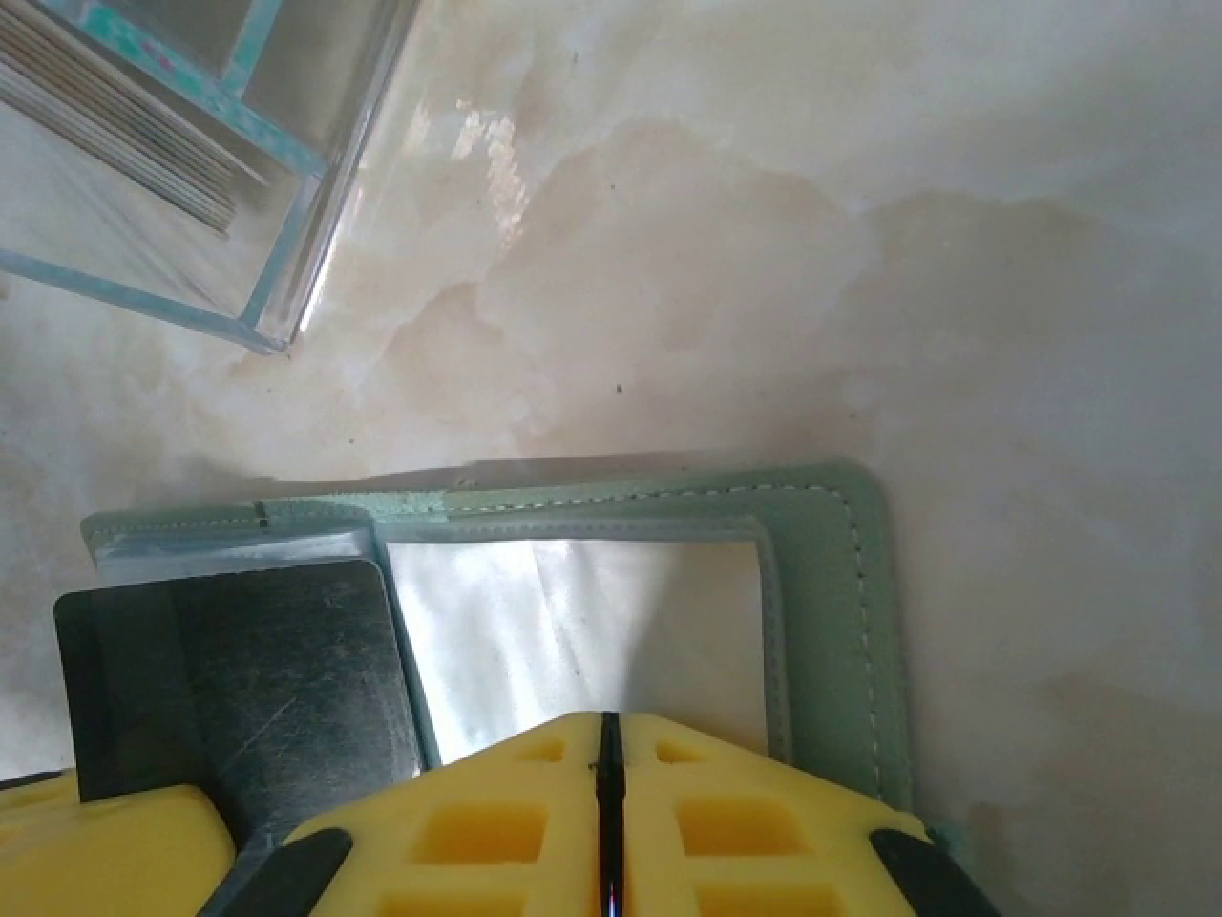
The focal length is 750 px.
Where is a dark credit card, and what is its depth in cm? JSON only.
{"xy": [230, 688], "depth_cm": 11.8}
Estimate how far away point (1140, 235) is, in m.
0.064
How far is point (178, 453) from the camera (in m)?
0.145
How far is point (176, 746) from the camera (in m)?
0.119
